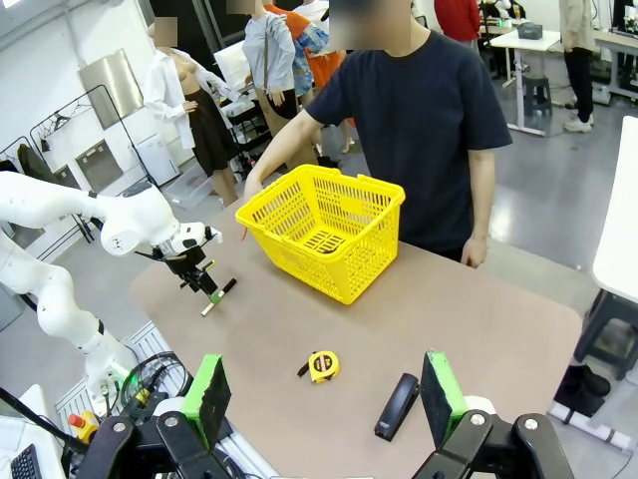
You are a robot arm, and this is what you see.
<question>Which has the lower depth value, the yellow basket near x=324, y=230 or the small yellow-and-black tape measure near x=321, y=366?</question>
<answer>The small yellow-and-black tape measure.</answer>
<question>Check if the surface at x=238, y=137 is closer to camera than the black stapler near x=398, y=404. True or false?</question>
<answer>False.</answer>
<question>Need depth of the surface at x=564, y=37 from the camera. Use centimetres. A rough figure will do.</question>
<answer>219 centimetres.</answer>
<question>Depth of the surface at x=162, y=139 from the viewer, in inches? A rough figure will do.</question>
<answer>163 inches.</answer>
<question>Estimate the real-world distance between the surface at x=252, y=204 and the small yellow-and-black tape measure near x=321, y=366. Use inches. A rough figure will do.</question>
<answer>17 inches.</answer>
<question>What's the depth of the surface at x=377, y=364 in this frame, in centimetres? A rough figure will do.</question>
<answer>68 centimetres.</answer>
